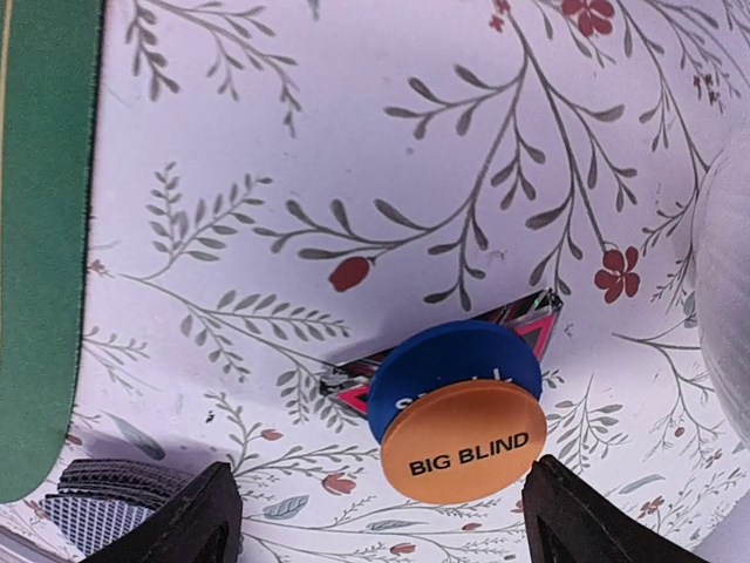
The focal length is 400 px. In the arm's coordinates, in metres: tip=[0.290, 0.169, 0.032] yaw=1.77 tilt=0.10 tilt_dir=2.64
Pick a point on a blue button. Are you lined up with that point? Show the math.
Blue button: at (462, 351)
Spot straight below the gripper: (380, 461)
Offset right in the picture ≈ 0.022 m
Offset up in the picture ≈ 0.031 m
Picture right, in the arm's axes = (cos(yaw), sin(yaw)) = (cos(1.77), sin(1.77)) = (-0.198, 0.980)
Picture up, in the arm's axes = (-sin(yaw), cos(yaw)) = (-0.980, -0.198)
Move = offset right × picture right + offset up × picture up = 0.022 × (-0.198, 0.980) + 0.031 × (-0.980, -0.198) = (-0.035, 0.015) m
New position = tip + move = (0.290, 0.169) + (-0.035, 0.015) = (0.255, 0.184) m
Distance to move = √((-0.035)² + 0.015²) = 0.038 m
Lined up (within 0.02 m)? 0.038 ≥ 0.02, so no
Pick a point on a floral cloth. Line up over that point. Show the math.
Floral cloth: at (332, 178)
Spot straight below the gripper: (380, 461)
Offset right in the picture ≈ -0.008 m
Offset up in the picture ≈ 0.072 m
Picture right, in the arm's axes = (cos(yaw), sin(yaw)) = (cos(1.77), sin(1.77)) = (-0.198, 0.980)
Picture up, in the arm's axes = (-sin(yaw), cos(yaw)) = (-0.980, -0.198)
Move = offset right × picture right + offset up × picture up = -0.008 × (-0.198, 0.980) + 0.072 × (-0.980, -0.198) = (-0.069, -0.022) m
New position = tip + move = (0.290, 0.169) + (-0.069, -0.022) = (0.221, 0.147) m
Distance to move = √((-0.069)² + (-0.022)²) = 0.072 m
Lined up to begin with (within 0.02 m)? 0.072 ≥ 0.02, so no
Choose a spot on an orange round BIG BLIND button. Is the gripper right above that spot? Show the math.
Orange round BIG BLIND button: at (472, 436)
Spot straight below the gripper: (380, 461)
Offset right in the picture ≈ 0.025 m
Offset up in the picture ≈ 0.006 m
Picture right, in the arm's axes = (cos(yaw), sin(yaw)) = (cos(1.77), sin(1.77)) = (-0.198, 0.980)
Picture up, in the arm's axes = (-sin(yaw), cos(yaw)) = (-0.980, -0.198)
Move = offset right × picture right + offset up × picture up = 0.025 × (-0.198, 0.980) + 0.006 × (-0.980, -0.198) = (-0.011, 0.023) m
New position = tip + move = (0.290, 0.169) + (-0.011, 0.023) = (0.279, 0.192) m
Distance to move = √((-0.011)² + 0.023²) = 0.025 m
Lined up (within 0.02 m)? 0.025 ≥ 0.02, so no
